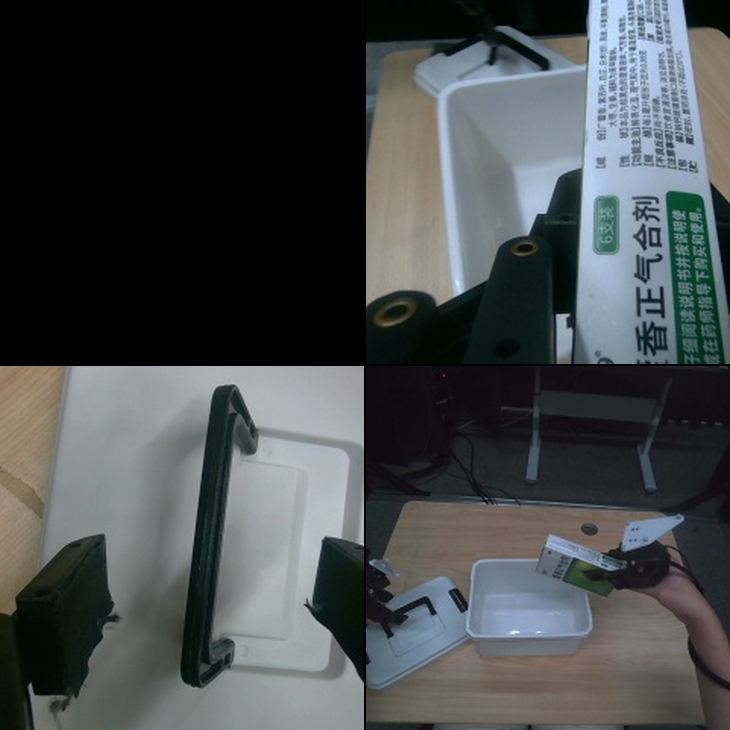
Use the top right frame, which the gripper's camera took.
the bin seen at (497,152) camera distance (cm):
36.5
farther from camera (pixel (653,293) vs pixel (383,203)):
pixel (383,203)
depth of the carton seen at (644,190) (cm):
7.2
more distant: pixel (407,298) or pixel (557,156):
pixel (557,156)
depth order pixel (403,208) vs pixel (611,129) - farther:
pixel (403,208)
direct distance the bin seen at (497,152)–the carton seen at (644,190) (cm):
30.3
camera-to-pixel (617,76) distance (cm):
8.9
